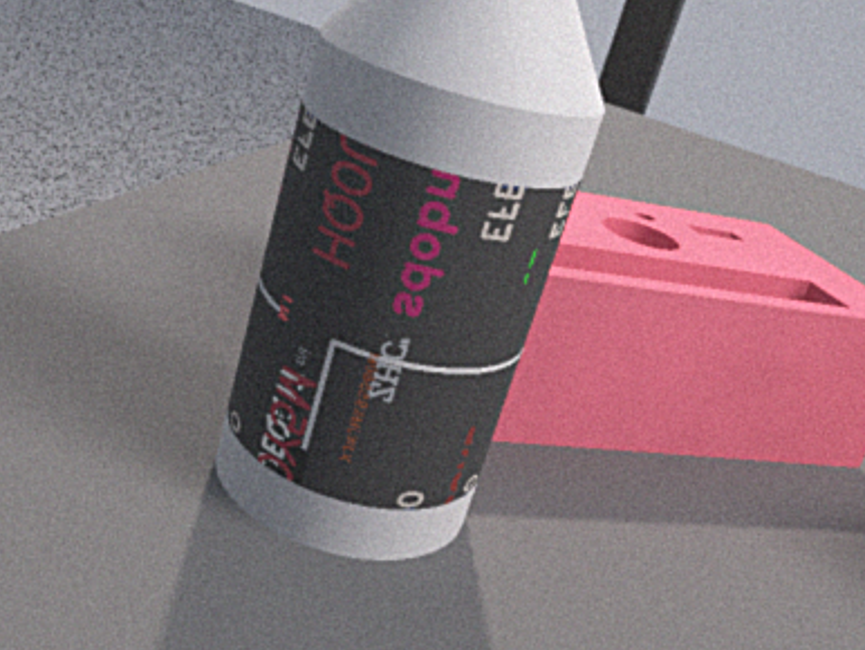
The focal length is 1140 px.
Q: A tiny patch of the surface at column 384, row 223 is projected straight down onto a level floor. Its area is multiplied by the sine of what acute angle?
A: 0°.
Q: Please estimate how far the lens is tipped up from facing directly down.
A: 68°.
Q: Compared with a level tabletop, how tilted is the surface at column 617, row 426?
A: 90°.
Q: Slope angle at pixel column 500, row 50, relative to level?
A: 57°.
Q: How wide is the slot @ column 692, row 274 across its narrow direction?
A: 0.9 inches.
